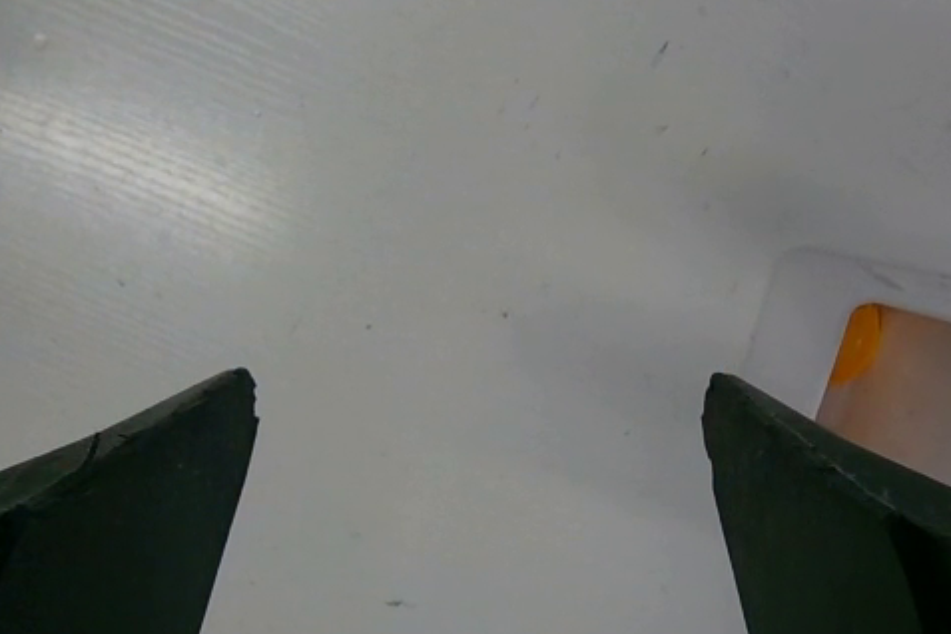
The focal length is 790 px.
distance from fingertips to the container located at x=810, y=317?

approximately 17.8 cm

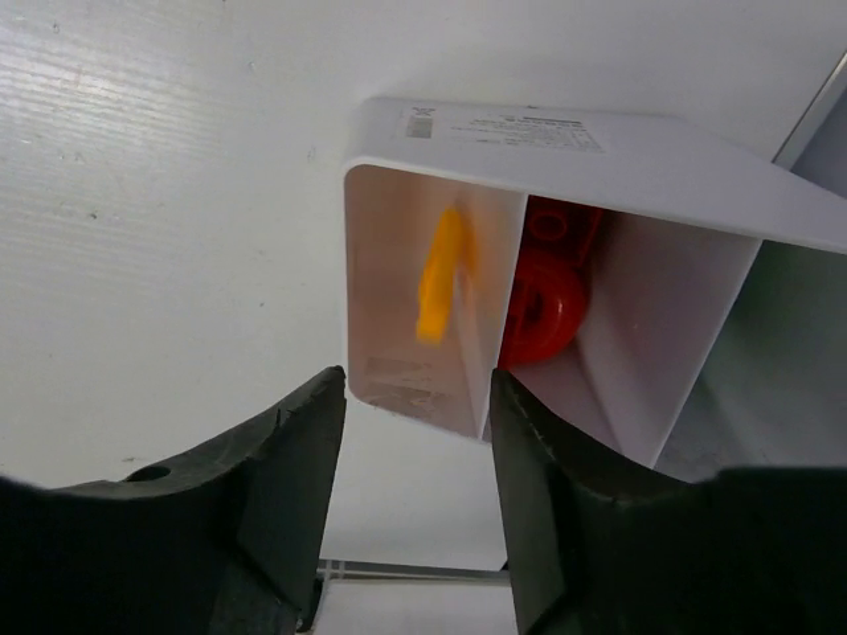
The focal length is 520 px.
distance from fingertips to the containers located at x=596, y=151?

approximately 9.0 cm

